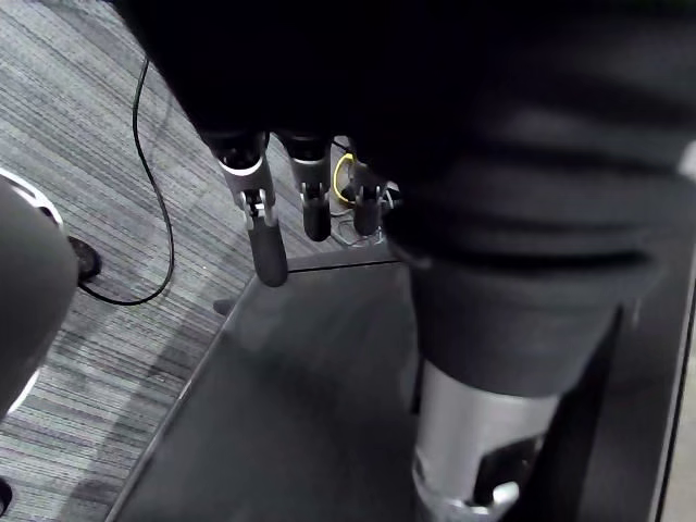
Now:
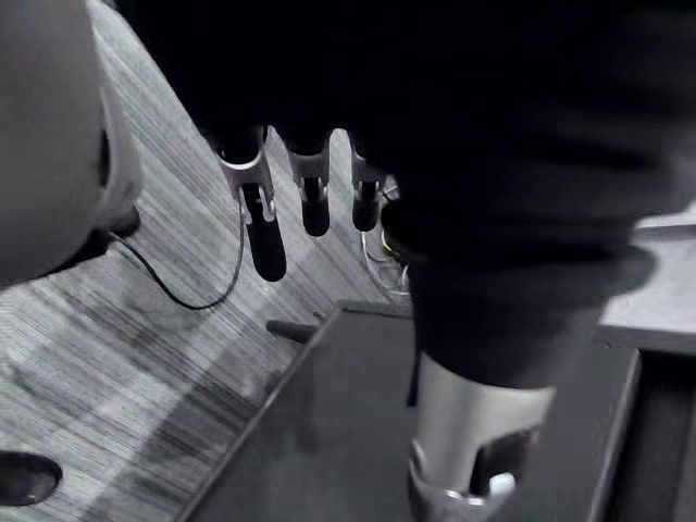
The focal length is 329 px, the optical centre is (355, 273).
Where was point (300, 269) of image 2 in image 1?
[242, 238]
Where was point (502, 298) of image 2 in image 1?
on the gripper
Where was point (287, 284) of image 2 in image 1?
[231, 258]
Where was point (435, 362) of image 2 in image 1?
on the gripper
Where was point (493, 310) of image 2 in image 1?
on the gripper
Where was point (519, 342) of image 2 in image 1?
on the gripper
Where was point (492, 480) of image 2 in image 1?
on the gripper
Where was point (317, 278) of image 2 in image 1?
hidden
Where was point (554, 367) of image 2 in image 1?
on the gripper
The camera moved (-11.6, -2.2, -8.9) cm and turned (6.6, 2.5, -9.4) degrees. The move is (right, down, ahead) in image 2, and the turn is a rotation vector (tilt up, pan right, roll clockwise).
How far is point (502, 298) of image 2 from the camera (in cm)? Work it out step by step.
Match in image 1: it moves with the camera, so can't triangulate
Estimated depth ≈ 6.3 cm
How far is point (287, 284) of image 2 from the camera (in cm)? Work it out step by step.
Match in image 1: (231, 258)
Lens distortion: small
Corrected for the turn = (231, 258) rotated by (-6.6, -2.5, 9.4) degrees = (216, 274)
Disparity in x = 216 − 287 = -71 px
Pixels from centre = 216 − 355 = -139 px
Depth = (focal length × move right − pixels from centre × move ahead) ÷ disparity = (329 × (-11.6) − (-139) × (-8.9)) ÷ (-71) = (-3816.4 − 1237.1) ÷ (-71) = -5053.5 ÷ (-71) = 71.2 cm
